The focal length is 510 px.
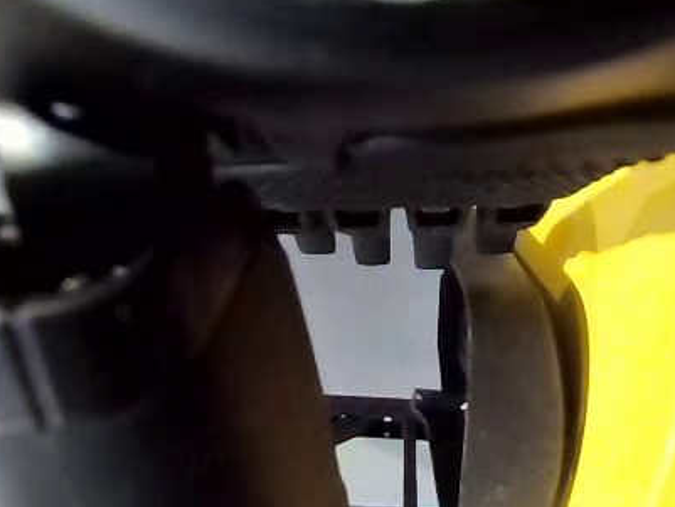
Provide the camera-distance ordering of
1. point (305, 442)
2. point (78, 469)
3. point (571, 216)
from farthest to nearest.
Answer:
point (571, 216)
point (305, 442)
point (78, 469)

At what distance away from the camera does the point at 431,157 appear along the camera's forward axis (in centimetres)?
6.6

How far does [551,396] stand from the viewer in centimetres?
15.2

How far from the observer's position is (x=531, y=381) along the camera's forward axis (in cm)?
15.2

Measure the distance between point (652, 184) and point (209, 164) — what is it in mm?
114

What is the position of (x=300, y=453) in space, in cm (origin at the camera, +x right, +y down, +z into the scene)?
(-0.5, 2.8, 6.8)

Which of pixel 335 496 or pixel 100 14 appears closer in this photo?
pixel 100 14

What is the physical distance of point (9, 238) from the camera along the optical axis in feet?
0.182

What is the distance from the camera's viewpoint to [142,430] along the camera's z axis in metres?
0.049

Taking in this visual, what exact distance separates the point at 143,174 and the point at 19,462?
0.105ft

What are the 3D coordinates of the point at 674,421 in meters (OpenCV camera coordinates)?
(0.078, 0.039, 0.112)

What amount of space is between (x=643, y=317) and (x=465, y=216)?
0.170 feet

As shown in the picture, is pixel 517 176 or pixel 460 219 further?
pixel 460 219

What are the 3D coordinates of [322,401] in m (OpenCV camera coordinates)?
(-0.002, 0.023, 0.077)

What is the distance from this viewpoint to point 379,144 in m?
0.064

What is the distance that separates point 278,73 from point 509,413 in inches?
5.16

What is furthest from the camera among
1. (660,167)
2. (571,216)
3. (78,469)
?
(571,216)

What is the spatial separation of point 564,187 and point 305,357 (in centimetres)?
4.5

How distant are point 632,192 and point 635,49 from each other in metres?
0.098

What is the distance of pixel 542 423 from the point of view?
0.151 metres

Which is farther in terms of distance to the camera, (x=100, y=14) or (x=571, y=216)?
(x=571, y=216)

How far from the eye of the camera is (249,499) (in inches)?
2.31

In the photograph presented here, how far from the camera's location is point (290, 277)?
0.246 feet
